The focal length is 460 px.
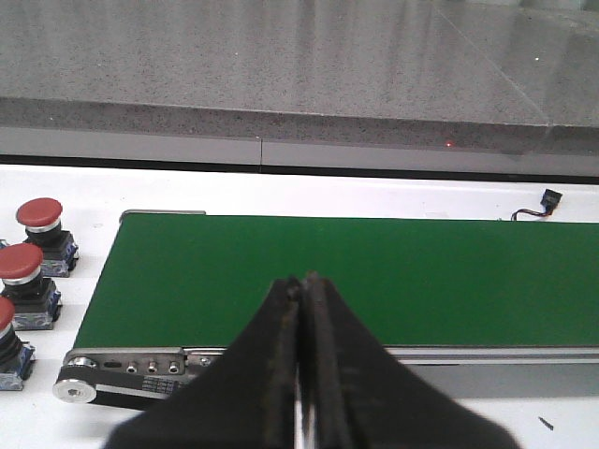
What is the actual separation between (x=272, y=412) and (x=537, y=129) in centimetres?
63.8

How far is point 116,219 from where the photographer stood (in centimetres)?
53.1

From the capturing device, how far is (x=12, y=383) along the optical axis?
0.355 m

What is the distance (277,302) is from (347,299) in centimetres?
28.0

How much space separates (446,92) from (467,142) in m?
0.096

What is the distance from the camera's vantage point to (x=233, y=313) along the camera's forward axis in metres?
0.354

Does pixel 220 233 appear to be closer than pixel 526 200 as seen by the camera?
Yes

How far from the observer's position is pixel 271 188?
0.604 metres

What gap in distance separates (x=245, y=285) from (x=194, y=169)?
291 millimetres

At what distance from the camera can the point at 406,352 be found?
0.343 metres

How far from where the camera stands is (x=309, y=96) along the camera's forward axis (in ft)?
2.007

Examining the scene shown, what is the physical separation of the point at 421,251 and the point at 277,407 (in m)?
0.381

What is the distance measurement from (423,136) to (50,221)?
44.1cm

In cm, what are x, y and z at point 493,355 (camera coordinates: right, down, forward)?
(14.7, 11.6, 35.2)

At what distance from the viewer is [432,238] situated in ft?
1.444

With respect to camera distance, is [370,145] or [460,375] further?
[370,145]

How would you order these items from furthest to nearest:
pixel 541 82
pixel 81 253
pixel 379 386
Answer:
pixel 541 82
pixel 81 253
pixel 379 386

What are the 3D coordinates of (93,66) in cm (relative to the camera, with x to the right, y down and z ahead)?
(-28.0, -18.5, 62.5)

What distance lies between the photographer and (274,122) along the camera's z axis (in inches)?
22.78

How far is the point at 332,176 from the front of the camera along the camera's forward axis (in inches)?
25.16

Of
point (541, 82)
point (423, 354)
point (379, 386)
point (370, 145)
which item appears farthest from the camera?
point (541, 82)

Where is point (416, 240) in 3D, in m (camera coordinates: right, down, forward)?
(0.111, 0.035, 0.437)
